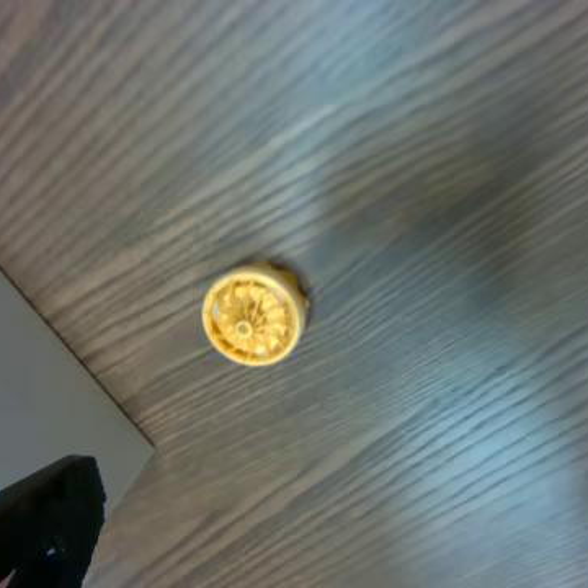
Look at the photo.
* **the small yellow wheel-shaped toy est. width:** 0.053 m.
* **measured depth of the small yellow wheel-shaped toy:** 0.265 m.
